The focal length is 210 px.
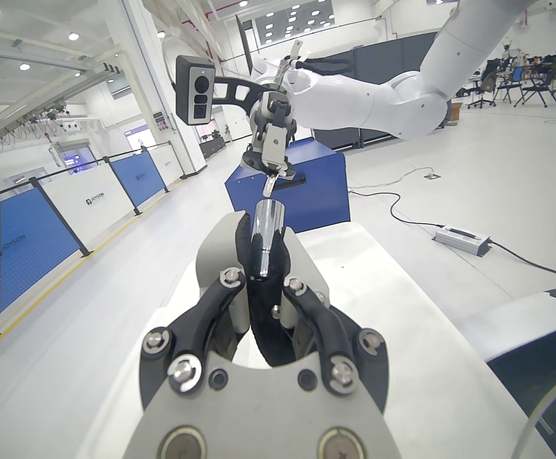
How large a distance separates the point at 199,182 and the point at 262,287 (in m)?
5.565

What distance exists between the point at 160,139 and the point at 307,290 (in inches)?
276.84

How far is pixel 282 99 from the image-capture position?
0.241m

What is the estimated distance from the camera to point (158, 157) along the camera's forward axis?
5370mm

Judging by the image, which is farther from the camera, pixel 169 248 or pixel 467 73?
pixel 169 248

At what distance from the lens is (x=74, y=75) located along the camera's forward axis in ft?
15.317

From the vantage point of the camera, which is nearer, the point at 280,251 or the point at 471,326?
the point at 280,251

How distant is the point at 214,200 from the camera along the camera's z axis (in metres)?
3.553

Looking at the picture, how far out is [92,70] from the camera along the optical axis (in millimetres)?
4688

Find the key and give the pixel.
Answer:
[269,187]

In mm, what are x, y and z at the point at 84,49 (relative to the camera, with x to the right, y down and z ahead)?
(-4500, -4546, 4592)

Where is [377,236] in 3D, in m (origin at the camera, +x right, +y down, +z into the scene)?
(0.850, 0.029, 1.571)

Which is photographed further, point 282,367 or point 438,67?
point 438,67

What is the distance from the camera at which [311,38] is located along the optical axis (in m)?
6.153

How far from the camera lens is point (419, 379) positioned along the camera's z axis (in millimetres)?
272

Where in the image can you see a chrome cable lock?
(269, 217)

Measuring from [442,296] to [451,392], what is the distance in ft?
3.295

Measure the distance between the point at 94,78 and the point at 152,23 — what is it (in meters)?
1.952

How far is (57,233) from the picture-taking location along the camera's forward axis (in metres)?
2.646
